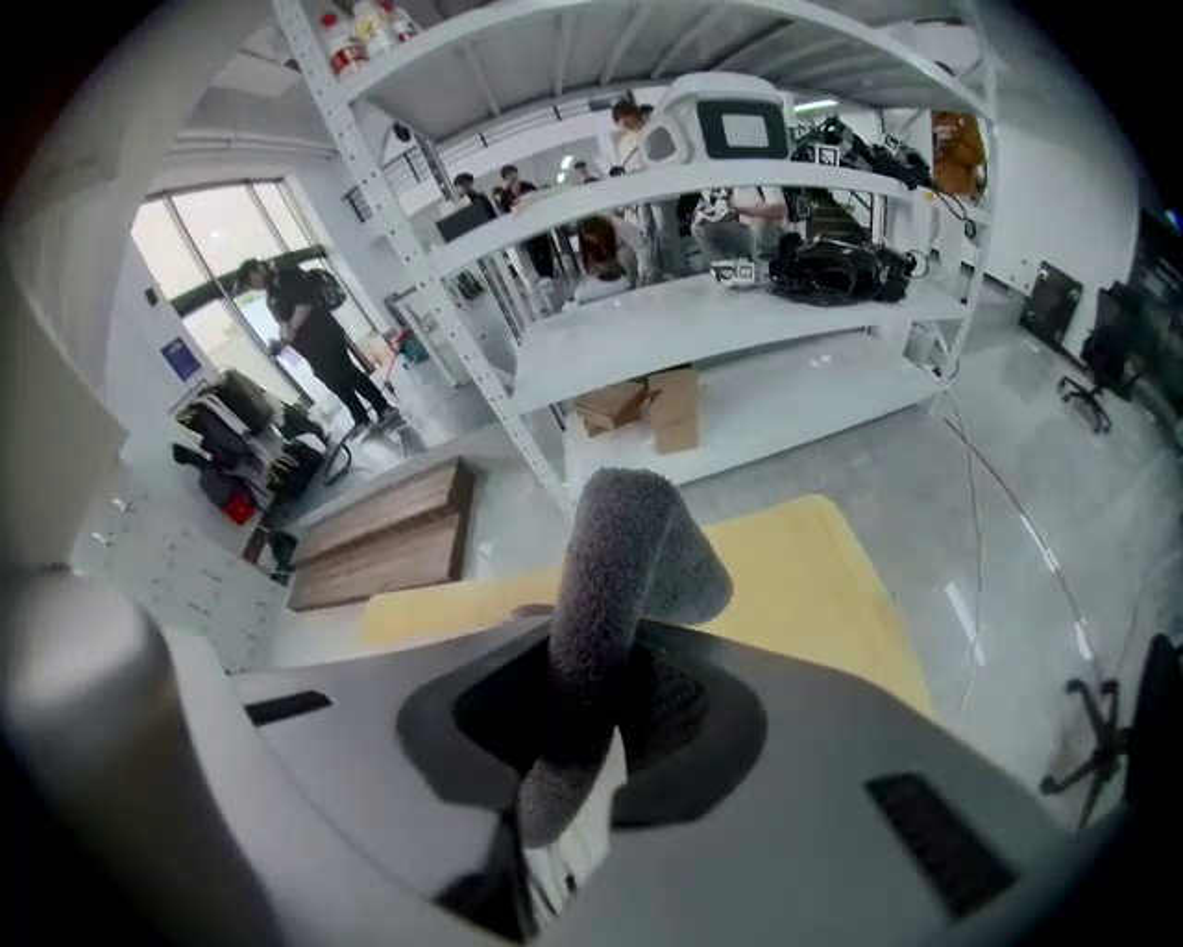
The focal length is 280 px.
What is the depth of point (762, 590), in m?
0.197
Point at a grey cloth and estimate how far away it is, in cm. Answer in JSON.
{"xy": [638, 557], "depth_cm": 7.4}
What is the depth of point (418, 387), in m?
2.266
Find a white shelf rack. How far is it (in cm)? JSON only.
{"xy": [769, 402], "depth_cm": 105.5}
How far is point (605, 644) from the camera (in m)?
0.070
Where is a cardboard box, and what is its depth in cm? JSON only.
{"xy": [671, 389], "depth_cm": 80.9}
